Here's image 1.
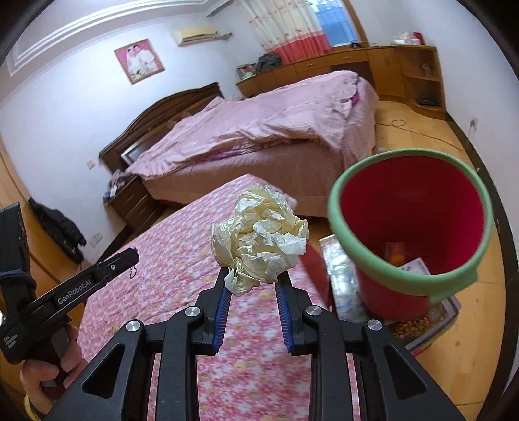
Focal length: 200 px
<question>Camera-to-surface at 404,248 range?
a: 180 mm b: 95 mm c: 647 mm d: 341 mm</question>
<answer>d</answer>
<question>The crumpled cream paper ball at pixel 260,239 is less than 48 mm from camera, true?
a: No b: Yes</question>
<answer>a</answer>
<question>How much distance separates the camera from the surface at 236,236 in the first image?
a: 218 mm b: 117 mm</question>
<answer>b</answer>
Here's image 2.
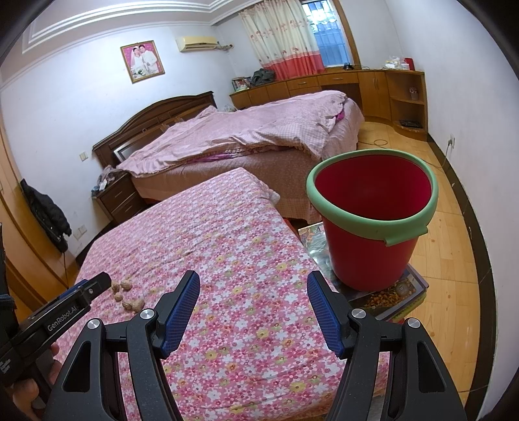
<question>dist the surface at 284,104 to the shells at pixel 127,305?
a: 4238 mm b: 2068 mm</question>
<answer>b</answer>
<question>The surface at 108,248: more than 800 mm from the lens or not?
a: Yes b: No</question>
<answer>b</answer>
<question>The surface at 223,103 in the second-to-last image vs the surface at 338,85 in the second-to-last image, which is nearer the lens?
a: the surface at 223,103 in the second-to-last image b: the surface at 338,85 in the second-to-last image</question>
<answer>b</answer>
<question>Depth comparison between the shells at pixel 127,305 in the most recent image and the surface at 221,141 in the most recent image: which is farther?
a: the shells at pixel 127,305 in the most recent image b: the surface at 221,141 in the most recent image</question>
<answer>b</answer>
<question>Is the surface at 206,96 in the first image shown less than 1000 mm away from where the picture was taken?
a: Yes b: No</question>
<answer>b</answer>
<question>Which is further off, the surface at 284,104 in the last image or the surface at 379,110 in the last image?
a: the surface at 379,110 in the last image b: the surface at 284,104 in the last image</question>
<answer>a</answer>
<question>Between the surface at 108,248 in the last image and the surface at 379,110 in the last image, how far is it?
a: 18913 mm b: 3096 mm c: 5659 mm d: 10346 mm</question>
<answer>b</answer>
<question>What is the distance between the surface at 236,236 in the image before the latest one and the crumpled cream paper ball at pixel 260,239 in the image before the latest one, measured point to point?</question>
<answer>15 mm</answer>
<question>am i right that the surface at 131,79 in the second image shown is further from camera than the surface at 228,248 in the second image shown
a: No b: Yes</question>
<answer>b</answer>
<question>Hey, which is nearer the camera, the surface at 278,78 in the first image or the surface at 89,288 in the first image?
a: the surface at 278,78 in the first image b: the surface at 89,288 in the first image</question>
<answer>b</answer>
